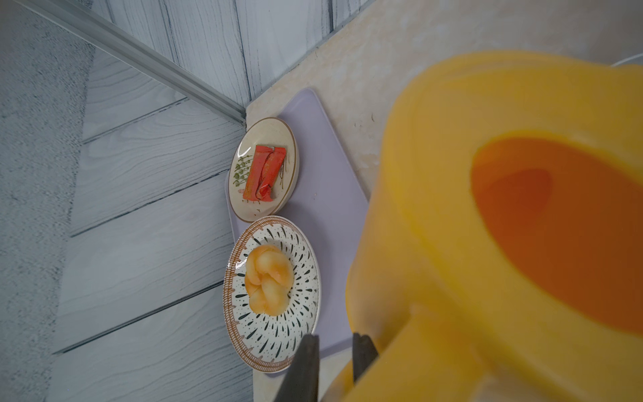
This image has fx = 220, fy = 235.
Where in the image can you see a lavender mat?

(331, 194)

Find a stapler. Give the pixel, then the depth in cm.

not in this picture

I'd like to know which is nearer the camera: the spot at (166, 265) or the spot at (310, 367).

the spot at (310, 367)

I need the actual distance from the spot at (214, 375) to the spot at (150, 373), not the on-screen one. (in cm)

9.5 centimeters

